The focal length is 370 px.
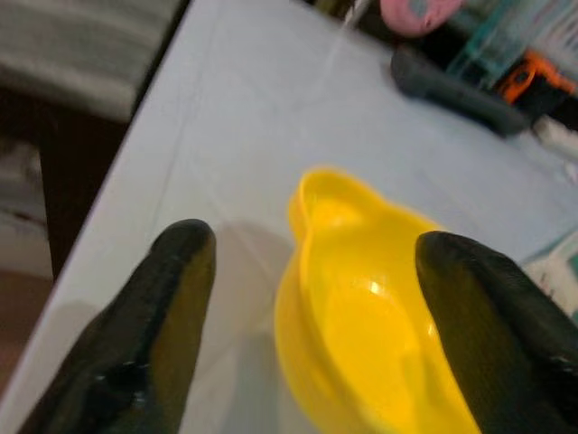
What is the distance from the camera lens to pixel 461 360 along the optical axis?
0.258ft

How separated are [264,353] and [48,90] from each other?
204 mm

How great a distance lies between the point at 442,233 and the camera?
0.320 ft

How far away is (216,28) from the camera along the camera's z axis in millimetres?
358

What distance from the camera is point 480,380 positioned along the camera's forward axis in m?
0.07

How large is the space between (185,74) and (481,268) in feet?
0.90

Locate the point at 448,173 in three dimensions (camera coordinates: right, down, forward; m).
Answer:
(0.162, -0.046, 0.378)

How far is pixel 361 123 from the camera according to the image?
1.191 ft

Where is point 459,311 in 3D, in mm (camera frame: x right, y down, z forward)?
(37, 21, 80)

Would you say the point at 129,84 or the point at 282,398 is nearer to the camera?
the point at 282,398

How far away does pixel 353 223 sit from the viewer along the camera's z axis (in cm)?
18.6

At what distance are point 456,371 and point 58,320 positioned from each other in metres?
0.15

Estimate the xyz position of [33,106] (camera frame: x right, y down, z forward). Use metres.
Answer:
(-0.163, -0.071, 0.229)

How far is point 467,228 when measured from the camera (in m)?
0.33

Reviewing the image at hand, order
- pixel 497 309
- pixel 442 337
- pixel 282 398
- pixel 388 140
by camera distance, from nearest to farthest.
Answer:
pixel 497 309, pixel 442 337, pixel 282 398, pixel 388 140

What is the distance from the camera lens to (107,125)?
9.61 inches

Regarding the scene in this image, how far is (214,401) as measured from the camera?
0.496ft

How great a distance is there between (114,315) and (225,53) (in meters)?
0.32

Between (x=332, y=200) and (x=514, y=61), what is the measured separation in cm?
54.8

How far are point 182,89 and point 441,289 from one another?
24.8 cm

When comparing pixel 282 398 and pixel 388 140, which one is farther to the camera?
pixel 388 140

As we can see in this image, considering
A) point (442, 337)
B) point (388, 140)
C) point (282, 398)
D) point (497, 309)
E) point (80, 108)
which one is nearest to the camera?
point (497, 309)

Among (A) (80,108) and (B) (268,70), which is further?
(B) (268,70)
